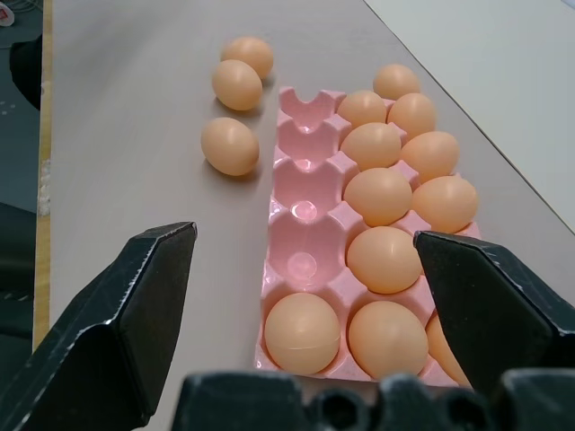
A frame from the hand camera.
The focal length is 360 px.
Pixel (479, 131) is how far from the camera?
13.6 in

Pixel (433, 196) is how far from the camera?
9.0 in

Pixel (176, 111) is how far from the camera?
11.9 in

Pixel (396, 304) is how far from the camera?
7.2 in

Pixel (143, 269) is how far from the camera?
2.6 in

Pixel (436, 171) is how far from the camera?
9.9 in

